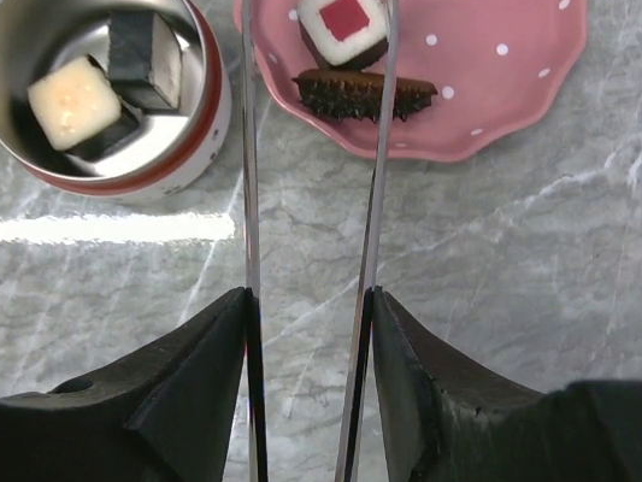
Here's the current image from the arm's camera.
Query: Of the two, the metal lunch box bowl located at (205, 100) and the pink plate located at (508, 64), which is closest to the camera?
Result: metal lunch box bowl
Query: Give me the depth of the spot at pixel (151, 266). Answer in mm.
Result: 270
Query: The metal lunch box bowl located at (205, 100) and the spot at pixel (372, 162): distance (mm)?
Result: 101
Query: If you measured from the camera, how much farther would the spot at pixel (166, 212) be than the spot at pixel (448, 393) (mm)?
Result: 204
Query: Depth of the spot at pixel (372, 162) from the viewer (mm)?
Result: 274
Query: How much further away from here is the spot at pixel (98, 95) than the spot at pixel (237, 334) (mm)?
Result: 113
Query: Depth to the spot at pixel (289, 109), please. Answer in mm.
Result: 251
